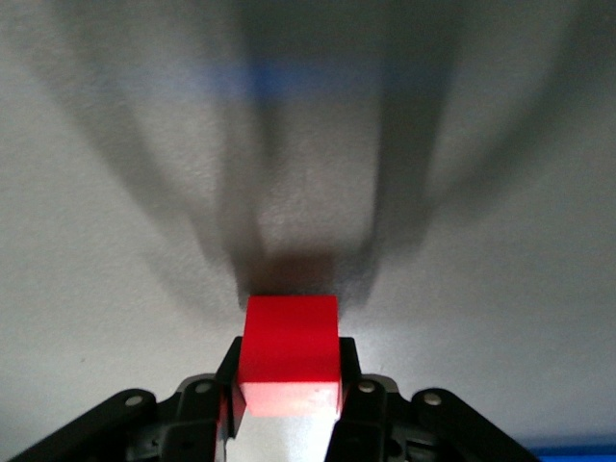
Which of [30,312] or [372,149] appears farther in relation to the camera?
[30,312]

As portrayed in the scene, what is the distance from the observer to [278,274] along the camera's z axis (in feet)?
0.452

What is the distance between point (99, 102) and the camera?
0.278ft

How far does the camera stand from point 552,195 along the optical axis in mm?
113

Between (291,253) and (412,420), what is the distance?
6.3cm

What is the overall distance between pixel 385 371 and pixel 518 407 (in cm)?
14.0

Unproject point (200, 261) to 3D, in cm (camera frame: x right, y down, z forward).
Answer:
(-3.8, 1.0, 13.0)

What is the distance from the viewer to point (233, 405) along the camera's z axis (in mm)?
128

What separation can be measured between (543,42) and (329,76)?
46mm

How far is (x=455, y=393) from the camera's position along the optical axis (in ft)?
0.805

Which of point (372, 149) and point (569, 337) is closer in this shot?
point (372, 149)

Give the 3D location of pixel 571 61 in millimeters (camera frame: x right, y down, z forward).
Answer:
(58, -38, 82)

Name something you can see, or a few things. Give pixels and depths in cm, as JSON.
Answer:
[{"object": "red cube", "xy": [290, 354], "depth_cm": 12.9}]

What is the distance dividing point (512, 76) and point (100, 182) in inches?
4.25

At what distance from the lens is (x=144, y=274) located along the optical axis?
13.5 centimetres

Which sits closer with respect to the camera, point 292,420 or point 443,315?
point 443,315

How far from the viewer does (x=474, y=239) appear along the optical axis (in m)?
0.127

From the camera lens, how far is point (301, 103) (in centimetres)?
8.7
